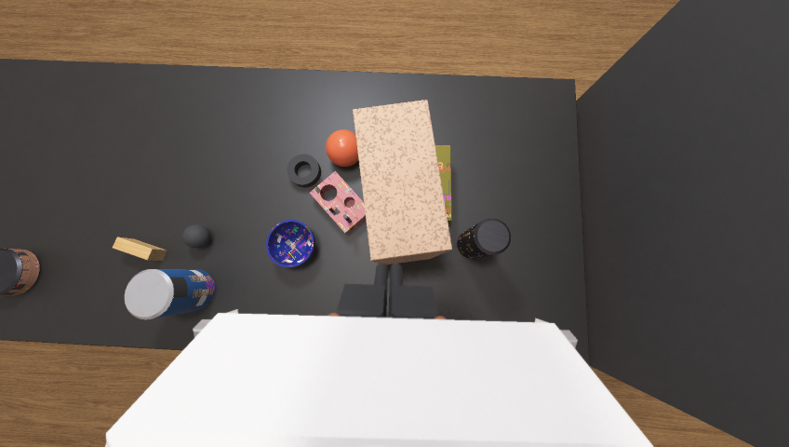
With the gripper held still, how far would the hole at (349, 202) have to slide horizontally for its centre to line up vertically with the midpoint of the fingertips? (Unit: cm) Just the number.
15.6
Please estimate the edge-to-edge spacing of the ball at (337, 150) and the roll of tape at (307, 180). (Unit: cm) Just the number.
2.6
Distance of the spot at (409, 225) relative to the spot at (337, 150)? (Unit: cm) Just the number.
26.4
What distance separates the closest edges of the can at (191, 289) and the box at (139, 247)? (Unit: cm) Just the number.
5.0
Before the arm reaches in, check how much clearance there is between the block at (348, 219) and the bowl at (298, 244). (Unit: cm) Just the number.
4.1
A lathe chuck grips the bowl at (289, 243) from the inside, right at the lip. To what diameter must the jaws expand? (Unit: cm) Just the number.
7.6
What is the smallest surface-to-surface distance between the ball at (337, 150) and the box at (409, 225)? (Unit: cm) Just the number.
2.7
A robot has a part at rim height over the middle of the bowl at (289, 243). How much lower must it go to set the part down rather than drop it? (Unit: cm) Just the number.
4.2
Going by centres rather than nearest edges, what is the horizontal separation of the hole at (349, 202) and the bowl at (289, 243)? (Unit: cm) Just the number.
12.5
